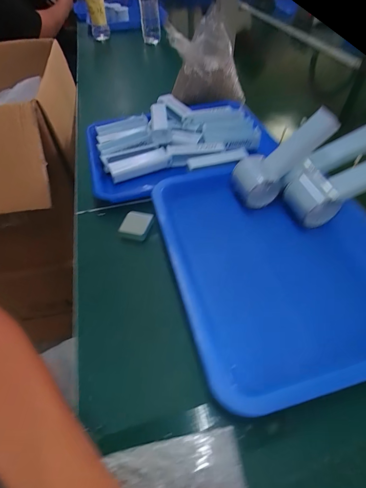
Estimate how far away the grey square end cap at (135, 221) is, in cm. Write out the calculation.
Endpoints: (122, 221), (150, 225)
Real size ≈ 4.1 cm
Apparent size = sqrt((150 - 122)^2 + (225 - 221)^2) = 28 px
Focal length ≈ 280 px
Distance = focal length * real size / apparent size = 280 * 4.1 / 28 = 41.0 cm
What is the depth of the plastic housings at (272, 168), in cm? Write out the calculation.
Endpoints: (236, 193), (339, 124)
Real size ≈ 17.5 cm
Apparent size = sqrt((339 - 236)^2 + (193 - 124)^2) = 124 px
Distance = focal length * real size / apparent size = 280 * 17.5 / 124 = 39.5 cm
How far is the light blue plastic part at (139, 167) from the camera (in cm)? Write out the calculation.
Endpoints: (110, 175), (169, 156)
Real size ≈ 10.7 cm
Apparent size = sqrt((169 - 110)^2 + (175 - 156)^2) = 62 px
Distance = focal length * real size / apparent size = 280 * 10.7 / 62 = 48.3 cm
